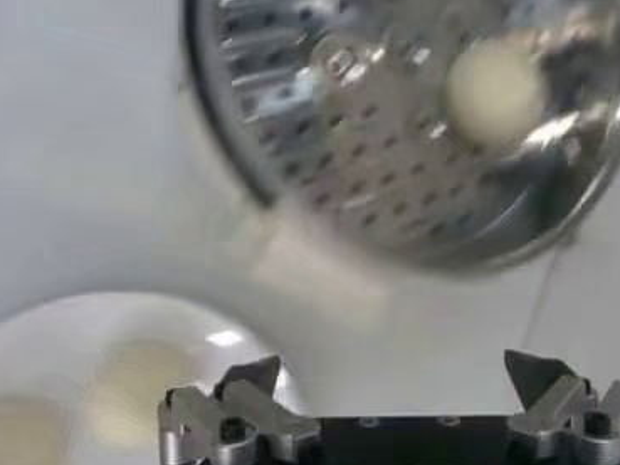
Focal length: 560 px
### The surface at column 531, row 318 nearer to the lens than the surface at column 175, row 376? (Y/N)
N

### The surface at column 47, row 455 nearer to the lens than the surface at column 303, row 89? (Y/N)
N

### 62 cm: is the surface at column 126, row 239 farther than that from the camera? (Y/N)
N

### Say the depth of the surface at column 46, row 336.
43 cm

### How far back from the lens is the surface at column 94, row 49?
45 cm

